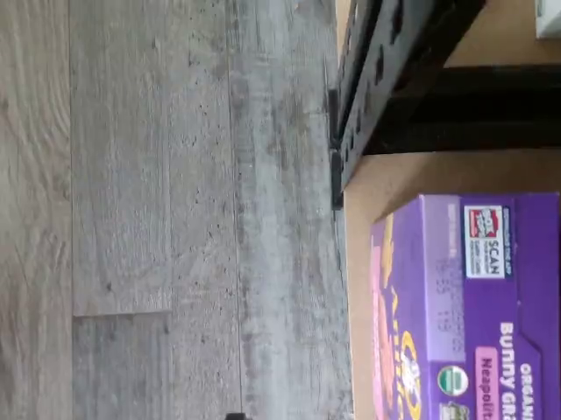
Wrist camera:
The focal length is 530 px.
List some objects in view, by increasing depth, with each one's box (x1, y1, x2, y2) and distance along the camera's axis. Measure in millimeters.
1. purple cracker box: [371, 194, 561, 420]; 181 mm
2. black metal shelf: [330, 0, 561, 206]; 286 mm

